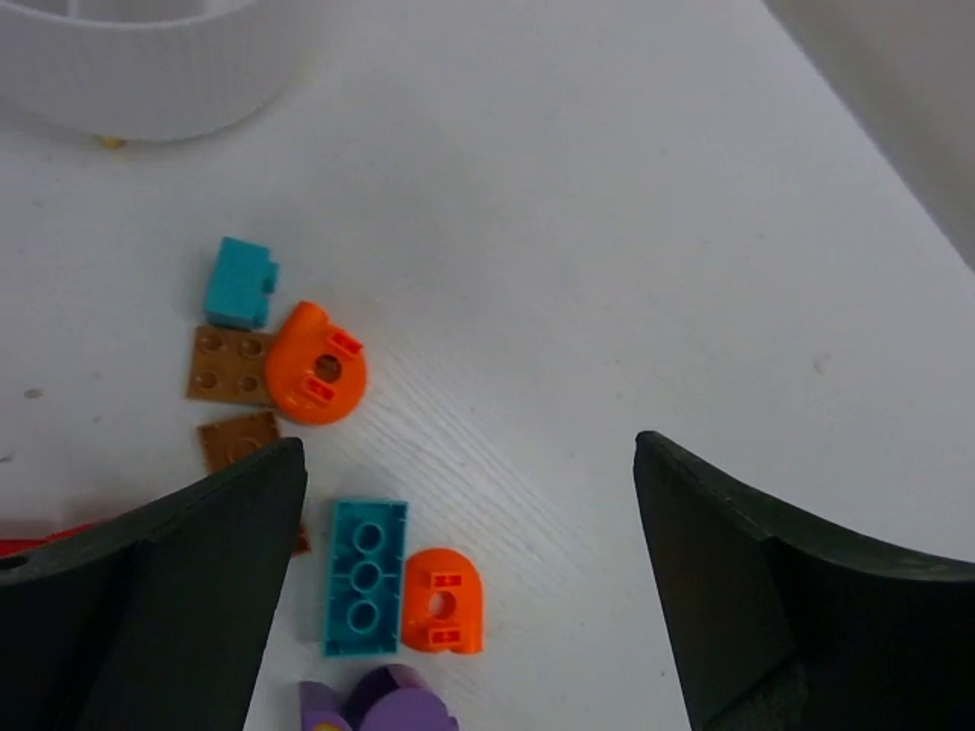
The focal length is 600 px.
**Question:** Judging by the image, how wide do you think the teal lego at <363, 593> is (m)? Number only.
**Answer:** 0.031

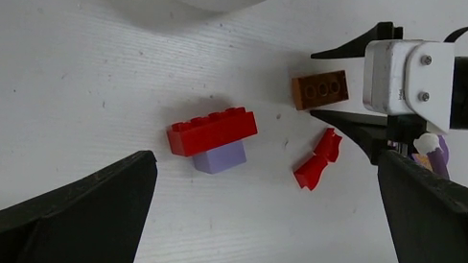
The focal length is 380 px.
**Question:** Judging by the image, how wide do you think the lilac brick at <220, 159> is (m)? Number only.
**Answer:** 0.018

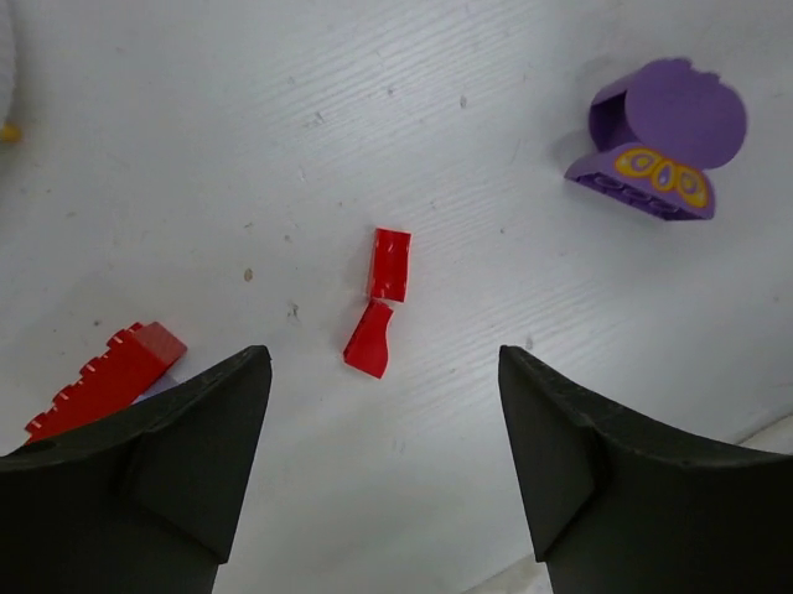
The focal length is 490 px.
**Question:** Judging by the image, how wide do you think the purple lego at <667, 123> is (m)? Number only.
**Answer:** 0.067

